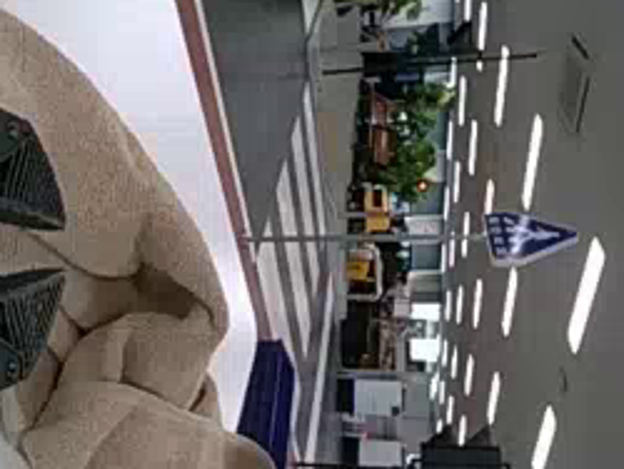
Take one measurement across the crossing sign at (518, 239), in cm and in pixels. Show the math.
Real size ≈ 49.0 cm
Endpoints: (487, 239), (577, 239)
Apparent size = 577 − 487 = 90 px
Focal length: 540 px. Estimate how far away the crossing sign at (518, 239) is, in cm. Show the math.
Depth = focal length × real size / apparent size = 540 × 49.0 / 90 = 294.0 cm
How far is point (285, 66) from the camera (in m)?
5.30
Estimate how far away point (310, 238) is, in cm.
362.0
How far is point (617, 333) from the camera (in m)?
4.27
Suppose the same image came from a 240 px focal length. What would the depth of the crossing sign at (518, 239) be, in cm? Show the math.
Depth = focal length × real size / apparent size = 240 × 49.0 / 90 = 130.7 cm
